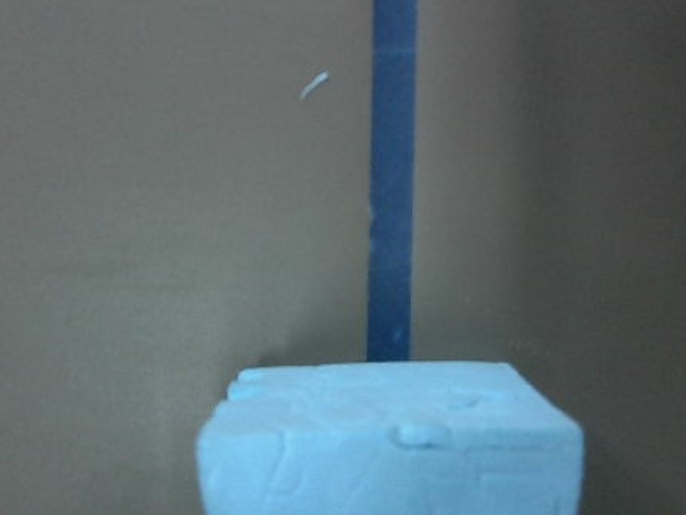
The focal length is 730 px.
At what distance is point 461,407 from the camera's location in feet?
0.407

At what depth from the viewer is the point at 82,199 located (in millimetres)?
168

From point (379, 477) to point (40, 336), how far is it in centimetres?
9.6

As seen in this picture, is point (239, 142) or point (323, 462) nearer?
point (323, 462)

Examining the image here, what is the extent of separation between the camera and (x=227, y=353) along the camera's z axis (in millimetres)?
169

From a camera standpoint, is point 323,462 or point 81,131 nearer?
point 323,462

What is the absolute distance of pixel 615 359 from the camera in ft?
0.549

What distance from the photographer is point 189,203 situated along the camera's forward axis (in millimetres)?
168

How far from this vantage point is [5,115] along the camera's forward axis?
16.8 cm

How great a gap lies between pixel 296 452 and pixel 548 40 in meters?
0.108

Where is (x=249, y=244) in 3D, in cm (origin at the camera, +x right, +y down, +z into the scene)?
(-2.2, -0.3, 16.8)

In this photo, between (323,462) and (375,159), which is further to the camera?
(375,159)

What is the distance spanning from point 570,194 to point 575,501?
0.075 m

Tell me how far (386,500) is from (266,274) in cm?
6.9

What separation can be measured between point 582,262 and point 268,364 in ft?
0.248

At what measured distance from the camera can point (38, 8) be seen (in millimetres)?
167

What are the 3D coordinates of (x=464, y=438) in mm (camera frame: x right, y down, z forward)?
(19, 28, 113)

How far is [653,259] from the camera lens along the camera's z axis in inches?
6.55

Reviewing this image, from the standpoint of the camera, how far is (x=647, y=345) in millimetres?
167

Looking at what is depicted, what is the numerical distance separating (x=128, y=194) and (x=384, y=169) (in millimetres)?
59

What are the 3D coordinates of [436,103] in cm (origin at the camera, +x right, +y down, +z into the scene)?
(2.1, -3.5, 16.6)
